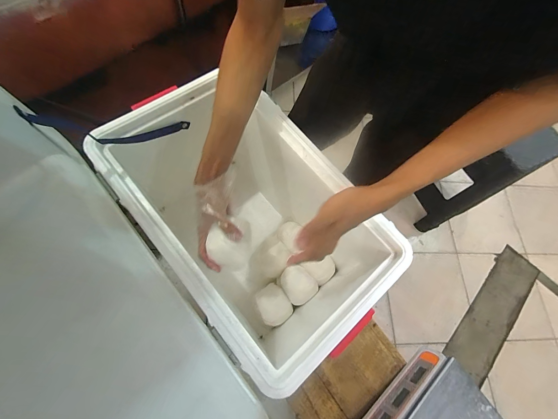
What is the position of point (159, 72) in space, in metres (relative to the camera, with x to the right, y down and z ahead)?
(-0.703, -0.808, 1.555)

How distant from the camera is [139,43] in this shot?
1387 mm

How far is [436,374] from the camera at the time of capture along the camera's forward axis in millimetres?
638

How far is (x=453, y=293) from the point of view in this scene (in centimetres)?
128.9

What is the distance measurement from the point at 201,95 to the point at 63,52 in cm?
95.7

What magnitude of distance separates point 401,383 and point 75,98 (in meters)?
1.583

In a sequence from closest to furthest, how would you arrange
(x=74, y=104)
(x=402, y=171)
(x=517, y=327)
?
(x=402, y=171) < (x=74, y=104) < (x=517, y=327)

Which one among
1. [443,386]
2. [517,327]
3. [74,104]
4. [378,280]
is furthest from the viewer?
[517,327]

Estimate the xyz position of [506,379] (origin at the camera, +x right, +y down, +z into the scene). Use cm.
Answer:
(99.4, 74.4, 115.8)

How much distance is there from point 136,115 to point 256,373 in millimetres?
460

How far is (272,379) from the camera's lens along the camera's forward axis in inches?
13.83

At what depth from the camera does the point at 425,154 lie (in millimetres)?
328

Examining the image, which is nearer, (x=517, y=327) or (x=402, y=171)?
(x=402, y=171)

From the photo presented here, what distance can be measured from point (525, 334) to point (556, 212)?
0.816 m

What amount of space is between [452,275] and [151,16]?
2017 mm

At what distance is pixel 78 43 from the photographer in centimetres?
109.3

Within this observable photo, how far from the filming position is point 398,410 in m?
0.604

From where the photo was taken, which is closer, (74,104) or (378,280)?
(378,280)

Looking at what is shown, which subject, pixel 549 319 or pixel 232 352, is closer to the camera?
pixel 232 352

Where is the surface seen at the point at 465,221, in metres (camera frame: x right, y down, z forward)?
(1.002, 0.065, 1.418)

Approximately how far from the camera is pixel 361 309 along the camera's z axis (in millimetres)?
395

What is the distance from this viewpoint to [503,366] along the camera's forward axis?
3.889 ft

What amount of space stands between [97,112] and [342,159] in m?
1.212
